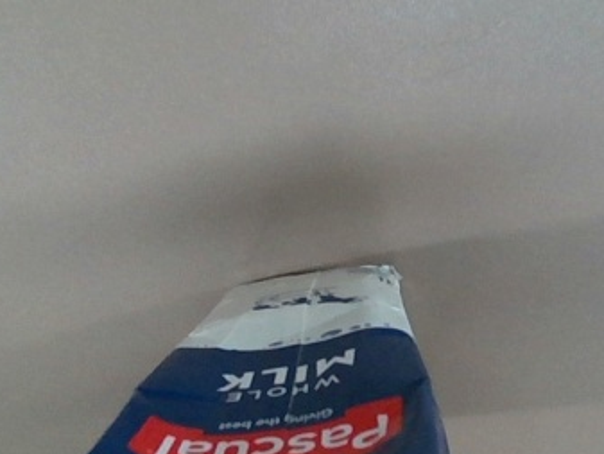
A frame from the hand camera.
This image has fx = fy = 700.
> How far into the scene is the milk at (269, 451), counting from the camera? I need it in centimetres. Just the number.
12.6
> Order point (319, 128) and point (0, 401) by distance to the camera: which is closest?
point (319, 128)
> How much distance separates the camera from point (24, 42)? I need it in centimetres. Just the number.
29.4
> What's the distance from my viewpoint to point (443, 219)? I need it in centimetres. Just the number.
28.6
